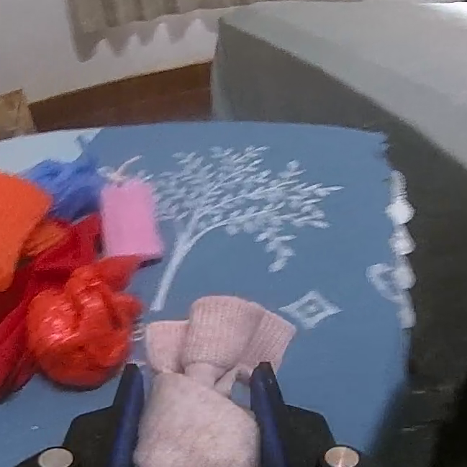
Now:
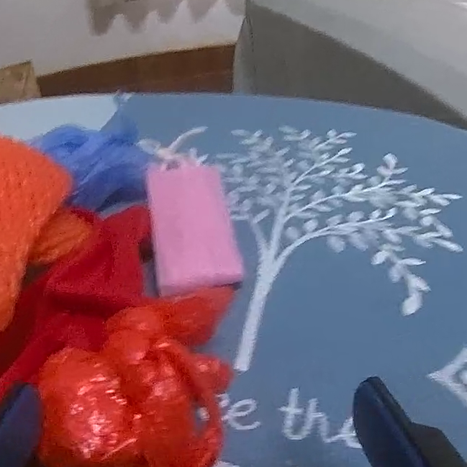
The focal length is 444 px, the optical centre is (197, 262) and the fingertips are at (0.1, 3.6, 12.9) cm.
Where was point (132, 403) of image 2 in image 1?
[77, 315]
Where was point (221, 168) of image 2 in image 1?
[161, 183]
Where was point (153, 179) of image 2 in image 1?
[105, 195]
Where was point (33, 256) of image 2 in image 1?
[25, 250]
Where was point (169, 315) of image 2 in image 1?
[99, 269]
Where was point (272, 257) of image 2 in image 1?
[185, 241]
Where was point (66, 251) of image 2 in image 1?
[48, 246]
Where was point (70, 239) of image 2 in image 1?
[50, 239]
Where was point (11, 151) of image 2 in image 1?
[9, 183]
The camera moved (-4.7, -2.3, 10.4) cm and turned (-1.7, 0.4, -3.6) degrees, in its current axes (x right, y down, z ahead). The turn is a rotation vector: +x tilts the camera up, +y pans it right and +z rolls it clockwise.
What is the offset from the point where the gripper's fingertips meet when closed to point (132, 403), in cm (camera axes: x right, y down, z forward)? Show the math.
Match in image 1: (77, 315)
Lens distortion: small
With the camera's turn undone = (77, 315) rotated by (1.7, -0.4, 3.6) degrees = (71, 294)
Parallax in y = 294 - 403 = -109 px
Pixels from centre = 294 - 262 = 32 px
Depth = (focal length * move down - pixels from centre * move ahead) / parallax = (444 * (-2.3) - 32 * 10.4) / (-109) = (-1021.2 - 332.8) / (-109) = -1354 / (-109) = 12.4 cm
Right of the camera: about -1.9 cm
Down from the camera: about 4.1 cm
From the fingertips = (right, down, depth) - fingertips = (-1.9, 4.1, 12.4) - (0.1, 3.6, 12.9) = (-2.0, 0.5, -0.5) cm
Between the fingers? maybe
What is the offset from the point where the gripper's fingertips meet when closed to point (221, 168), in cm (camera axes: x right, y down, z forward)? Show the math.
Match in image 1: (161, 183)
Lens distortion: small
With the camera's turn undone = (161, 183) rotated by (1.7, -0.4, 3.6) degrees = (163, 167)
Parallax in x = 163 - 221 = -58 px
Pixels from centre = 163 - 197 = -34 px
Depth = (focal length * move right - pixels from centre * move ahead) / parallax = (444 * (-4.7) - (-34) * 10.4) / (-58) = (-2086.8 - (-353.6)) / (-58) = -1733.2 / (-58) = 29.9 cm
Right of the camera = (x - centre x) * depth / focal length = (221 - 197) * 29.9 / 444 = 1.6 cm
Down from the camera = (y - centre y) * depth / focal length = (168 - 262) * 29.9 / 444 = -6.3 cm
From the fingertips = (right, down, depth) - fingertips = (1.6, -6.3, 29.9) - (0.1, 3.6, 12.9) = (1.5, -9.9, 17.0) cm
Between the fingers? no
